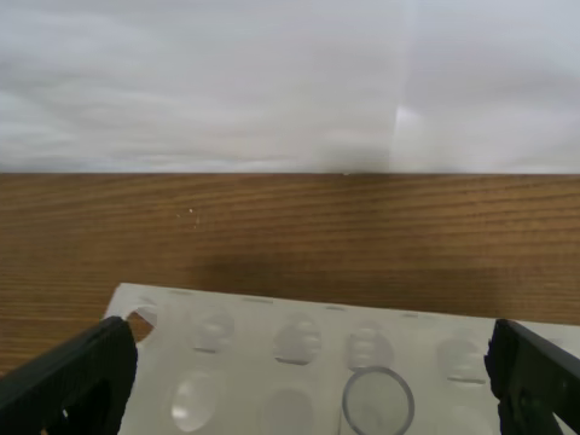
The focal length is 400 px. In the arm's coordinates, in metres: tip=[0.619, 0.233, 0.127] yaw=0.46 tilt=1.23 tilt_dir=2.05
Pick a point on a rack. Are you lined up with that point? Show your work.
Rack: at (286, 351)
Going straight down, the gripper lands at: (327, 382)
Offset right in the picture ≈ -0.014 m
Offset up in the picture ≈ 0.010 m
Picture right, in the arm's axes = (cos(yaw), sin(yaw)) = (cos(0.46), sin(0.46)) = (0.896, 0.444)
Picture up, in the arm's axes = (-sin(yaw), cos(yaw)) = (-0.444, 0.896)
Move = offset right × picture right + offset up × picture up = -0.014 × (0.896, 0.444) + 0.010 × (-0.444, 0.896) = (-0.017, 0.003) m
Target = tip + move = (0.619, 0.233) + (-0.017, 0.003) = (0.602, 0.236) m
Length of the move = √((-0.017)² + 0.003²) = 0.017 m
Lined up (within 0.02 m)? 0.017 < 0.02, so yes
